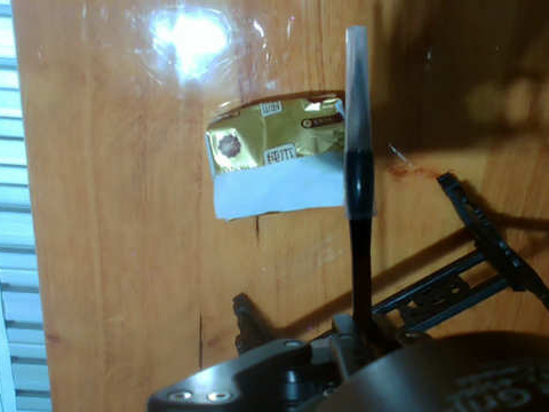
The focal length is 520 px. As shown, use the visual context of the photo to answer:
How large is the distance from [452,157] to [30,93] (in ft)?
1.310

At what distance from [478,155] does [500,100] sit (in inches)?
2.12

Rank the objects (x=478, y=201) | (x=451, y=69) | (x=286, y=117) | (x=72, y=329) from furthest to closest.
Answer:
(x=72, y=329), (x=478, y=201), (x=451, y=69), (x=286, y=117)

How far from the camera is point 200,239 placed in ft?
1.727

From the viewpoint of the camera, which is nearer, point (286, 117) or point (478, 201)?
point (286, 117)

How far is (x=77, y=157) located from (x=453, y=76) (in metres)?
0.360

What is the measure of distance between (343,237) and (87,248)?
26.2 cm

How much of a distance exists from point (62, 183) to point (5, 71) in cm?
11.2

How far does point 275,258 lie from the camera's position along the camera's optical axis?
1.754ft

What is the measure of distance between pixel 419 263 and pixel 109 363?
1.165ft

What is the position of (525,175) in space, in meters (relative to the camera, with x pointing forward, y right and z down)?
(0.507, 0.245, -0.030)

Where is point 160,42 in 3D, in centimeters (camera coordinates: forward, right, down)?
(46.1, -10.1, -14.4)

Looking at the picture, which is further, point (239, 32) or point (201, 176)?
point (201, 176)

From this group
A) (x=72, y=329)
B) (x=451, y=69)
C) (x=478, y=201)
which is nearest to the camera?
(x=451, y=69)

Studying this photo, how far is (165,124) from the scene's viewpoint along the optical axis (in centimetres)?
48.5

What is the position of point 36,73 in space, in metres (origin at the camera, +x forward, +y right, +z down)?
(0.470, -0.215, -0.119)

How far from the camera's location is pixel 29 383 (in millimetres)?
586

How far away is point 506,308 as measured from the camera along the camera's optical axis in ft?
1.829

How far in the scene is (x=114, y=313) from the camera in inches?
21.83

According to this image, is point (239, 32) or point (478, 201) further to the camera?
point (478, 201)

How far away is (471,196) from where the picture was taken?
51.4 cm

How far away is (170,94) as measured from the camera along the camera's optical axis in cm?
47.6

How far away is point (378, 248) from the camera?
532mm
